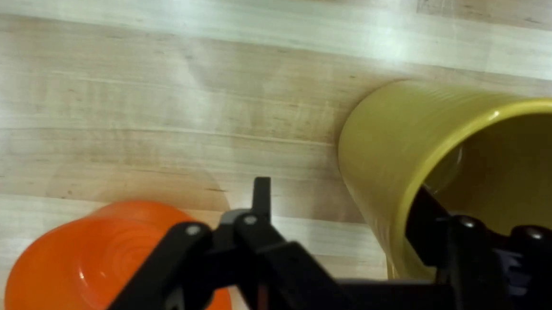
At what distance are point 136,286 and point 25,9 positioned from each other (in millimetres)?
177

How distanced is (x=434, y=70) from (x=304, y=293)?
175mm

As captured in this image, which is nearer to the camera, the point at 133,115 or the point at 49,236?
the point at 49,236

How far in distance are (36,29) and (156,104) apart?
0.236 feet

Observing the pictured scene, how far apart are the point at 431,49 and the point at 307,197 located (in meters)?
0.115

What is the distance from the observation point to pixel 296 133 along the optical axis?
0.705 feet

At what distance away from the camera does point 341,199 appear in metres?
0.230

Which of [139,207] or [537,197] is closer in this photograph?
[537,197]

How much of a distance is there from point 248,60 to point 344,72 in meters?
0.056

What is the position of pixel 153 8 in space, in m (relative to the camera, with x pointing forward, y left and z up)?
(0.190, 0.066, 0.079)

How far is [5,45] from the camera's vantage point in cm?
19.1

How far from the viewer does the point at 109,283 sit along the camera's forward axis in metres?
0.231

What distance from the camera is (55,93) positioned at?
20.0 cm

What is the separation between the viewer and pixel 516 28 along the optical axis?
203 mm

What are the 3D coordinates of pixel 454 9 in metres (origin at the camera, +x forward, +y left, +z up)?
(0.199, -0.100, 0.082)

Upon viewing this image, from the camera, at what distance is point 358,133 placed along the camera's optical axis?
181mm

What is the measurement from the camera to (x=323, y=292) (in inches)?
3.18

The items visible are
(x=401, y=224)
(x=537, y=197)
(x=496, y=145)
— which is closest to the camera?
(x=401, y=224)

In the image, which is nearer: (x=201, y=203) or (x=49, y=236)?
(x=49, y=236)

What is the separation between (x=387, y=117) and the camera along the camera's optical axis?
0.160 meters

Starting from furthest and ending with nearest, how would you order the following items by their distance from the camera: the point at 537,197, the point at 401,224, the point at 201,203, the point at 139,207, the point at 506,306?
the point at 201,203, the point at 139,207, the point at 537,197, the point at 401,224, the point at 506,306

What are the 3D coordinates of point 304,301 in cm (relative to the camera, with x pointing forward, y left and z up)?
(7.8, -0.6, -3.3)

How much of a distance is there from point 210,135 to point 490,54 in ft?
0.565
